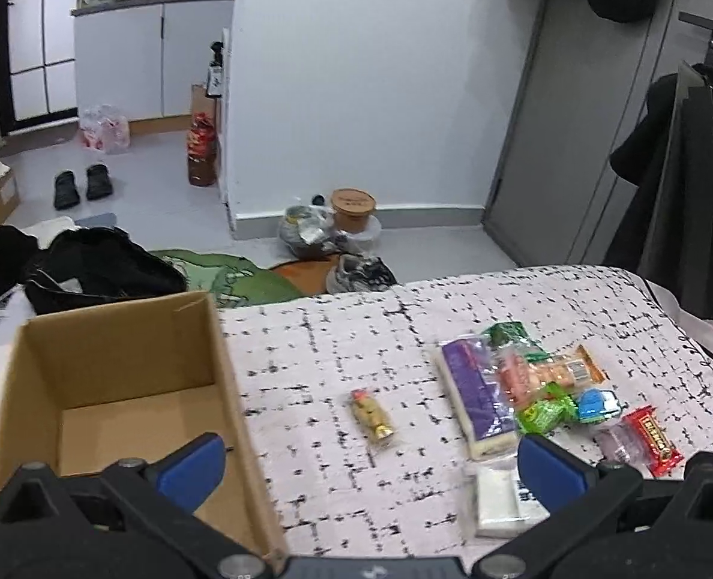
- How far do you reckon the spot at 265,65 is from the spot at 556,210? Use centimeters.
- ~98.2 centimeters
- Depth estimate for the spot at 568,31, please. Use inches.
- Around 43.7 inches.
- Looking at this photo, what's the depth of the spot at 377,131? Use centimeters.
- Depth: 136.6 centimeters.
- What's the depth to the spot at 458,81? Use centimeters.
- Depth: 131.7 centimeters.
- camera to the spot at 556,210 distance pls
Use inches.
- Close to 51.5 inches.
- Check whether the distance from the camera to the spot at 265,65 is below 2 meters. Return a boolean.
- true
